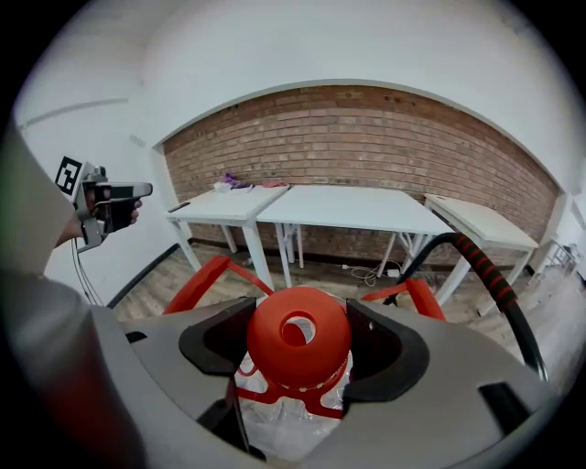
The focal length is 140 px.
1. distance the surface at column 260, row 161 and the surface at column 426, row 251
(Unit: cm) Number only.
114.2
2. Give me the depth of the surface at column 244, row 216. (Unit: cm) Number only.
55.7
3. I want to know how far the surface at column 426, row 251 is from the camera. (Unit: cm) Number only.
31.3
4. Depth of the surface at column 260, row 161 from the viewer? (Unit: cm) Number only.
99.4
